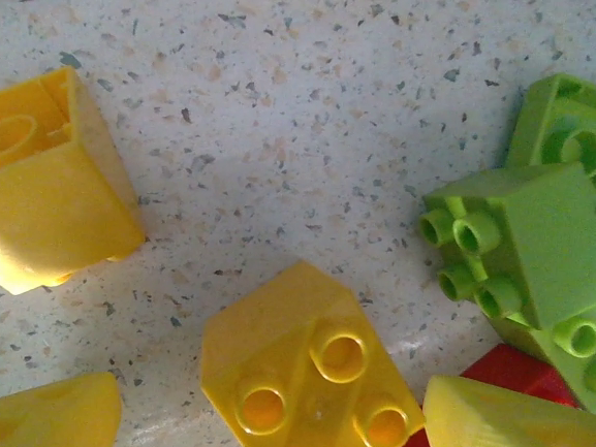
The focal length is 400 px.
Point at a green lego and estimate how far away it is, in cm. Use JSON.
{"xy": [556, 128], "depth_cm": 10.2}
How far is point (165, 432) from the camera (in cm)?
10.9
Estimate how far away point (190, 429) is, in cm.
11.0
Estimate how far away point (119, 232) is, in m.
0.09
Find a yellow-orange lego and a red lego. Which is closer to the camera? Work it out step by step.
Yellow-orange lego: at (301, 377), depth ~ 7.5 cm
Red lego: at (505, 366), depth ~ 11.2 cm
Depths: 7.5 < 11.2
Answer: yellow-orange lego
